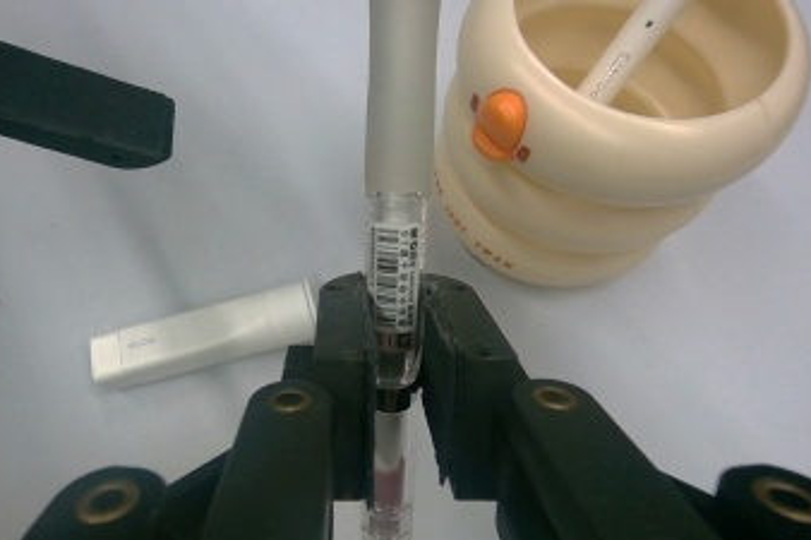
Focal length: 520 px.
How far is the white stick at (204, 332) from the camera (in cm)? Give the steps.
Real size ≈ 2.2 cm
Edges: (198, 310), (213, 366)
Size in pixels = √((213 − 198)² + (366 − 310)²) = 58 px
Depth = focal length × real size ÷ size in pixels = 520 × 2.2 ÷ 58 = 19.7 cm
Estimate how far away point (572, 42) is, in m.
0.197
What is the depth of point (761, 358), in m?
0.211
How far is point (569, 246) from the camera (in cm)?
18.0
